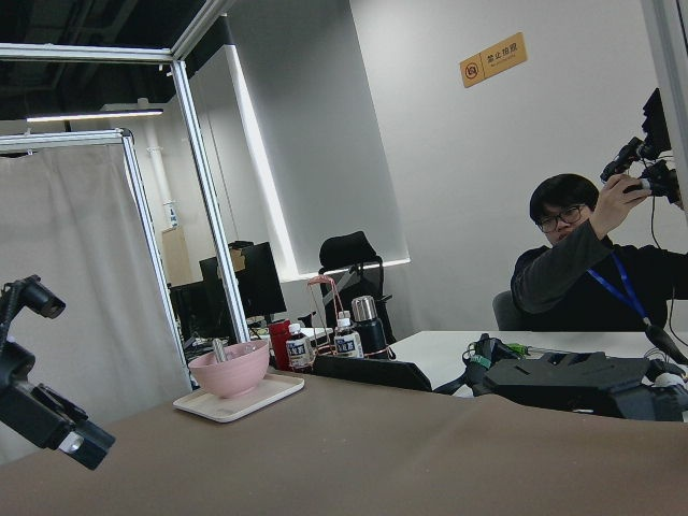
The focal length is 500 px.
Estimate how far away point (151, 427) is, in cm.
110.0
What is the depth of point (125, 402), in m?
1.74
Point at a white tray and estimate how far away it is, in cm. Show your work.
Pixel: (273, 387)
Edge pixels: (186, 411), (302, 386)
Span in pixels = √((302 - 186)² + (411 - 386)²) = 119 px
Physical span ≈ 26.9 cm
Distance from the camera = focal length · physical span / span in pixels = 500 · 26.9 / 119 = 113.0 cm
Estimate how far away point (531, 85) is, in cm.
251.1
